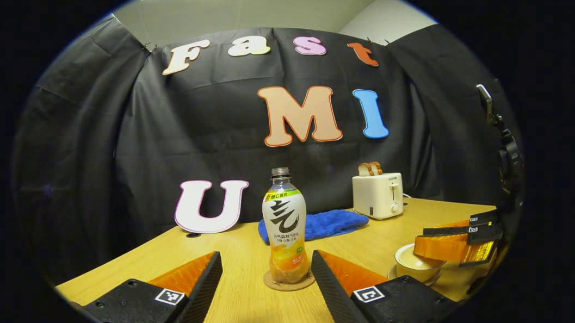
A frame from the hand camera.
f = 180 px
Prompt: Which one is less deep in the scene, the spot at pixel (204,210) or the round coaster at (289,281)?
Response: round coaster at (289,281)

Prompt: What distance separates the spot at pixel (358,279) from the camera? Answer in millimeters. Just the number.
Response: 84

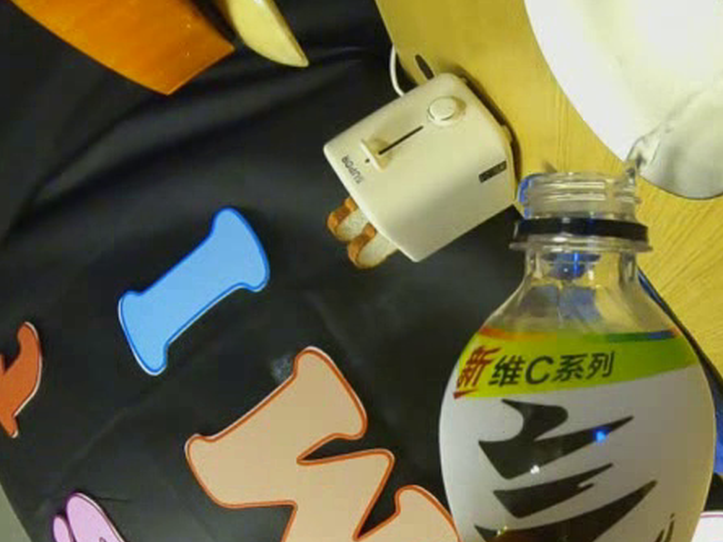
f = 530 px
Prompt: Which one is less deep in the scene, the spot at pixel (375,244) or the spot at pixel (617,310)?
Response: spot at pixel (617,310)

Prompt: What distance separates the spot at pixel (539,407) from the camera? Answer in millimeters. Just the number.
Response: 77

